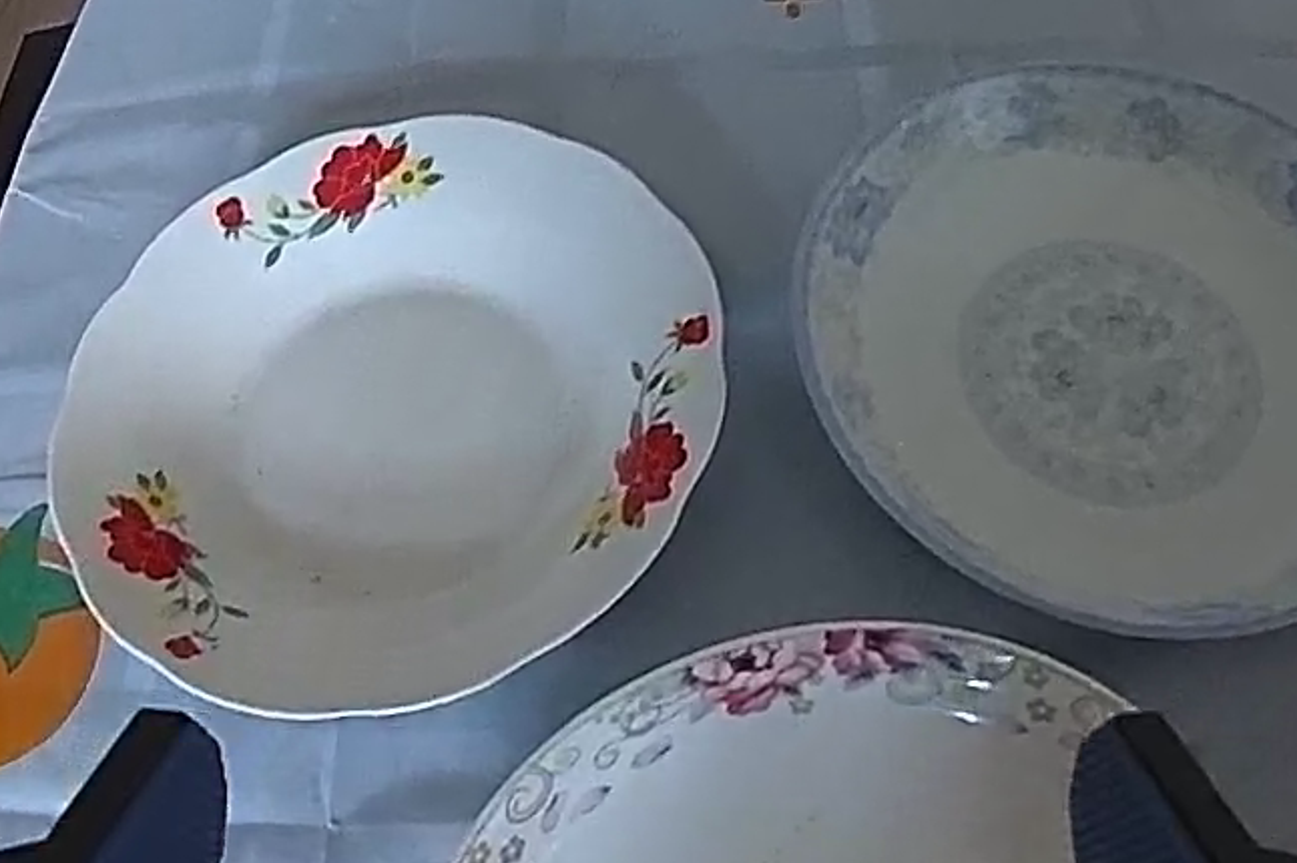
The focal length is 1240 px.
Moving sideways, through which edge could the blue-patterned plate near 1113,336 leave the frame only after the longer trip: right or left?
left
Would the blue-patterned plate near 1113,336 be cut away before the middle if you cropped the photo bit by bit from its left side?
no
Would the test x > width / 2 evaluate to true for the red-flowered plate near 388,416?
no
